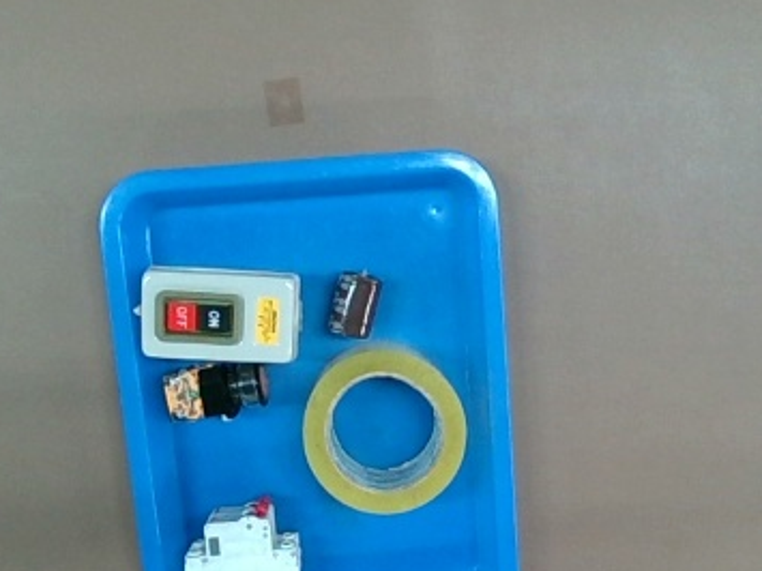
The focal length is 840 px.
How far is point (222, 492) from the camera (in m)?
0.605
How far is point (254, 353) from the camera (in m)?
0.539
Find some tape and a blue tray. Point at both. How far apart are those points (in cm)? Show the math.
Tape: at (400, 488), depth ≈ 56.6 cm
Blue tray: at (400, 217), depth ≈ 58.0 cm
Difference in the image plane ≈ 18.6 cm
Depth difference = 58.0 − 56.6 = 1.4 cm
Straight-line distance = √(difference in the image plane² + depth difference²) = √(18.6² + 1.4²) = 18.7 cm
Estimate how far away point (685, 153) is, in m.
0.585
